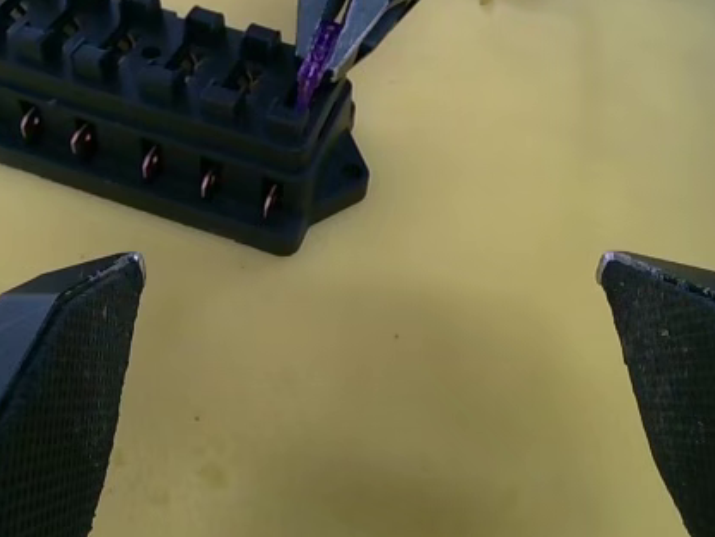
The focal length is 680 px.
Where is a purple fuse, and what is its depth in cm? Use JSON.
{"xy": [313, 69], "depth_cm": 15.3}
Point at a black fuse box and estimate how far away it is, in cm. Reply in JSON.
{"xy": [133, 104], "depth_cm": 16.0}
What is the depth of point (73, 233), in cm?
16.9
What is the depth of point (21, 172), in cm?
17.8
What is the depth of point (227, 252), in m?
0.169
